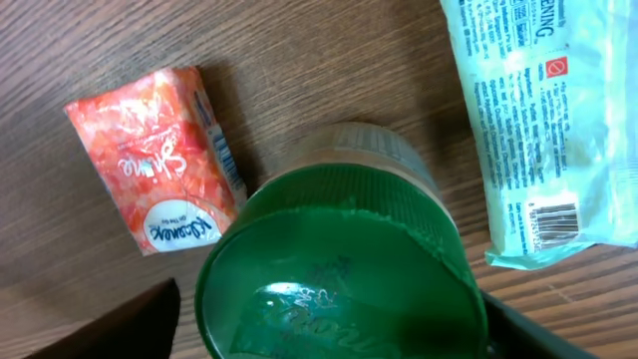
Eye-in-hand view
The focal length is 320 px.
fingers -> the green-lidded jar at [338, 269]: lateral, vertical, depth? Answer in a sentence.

You'd move 0 cm to the right, 3 cm up and 2 cm back.

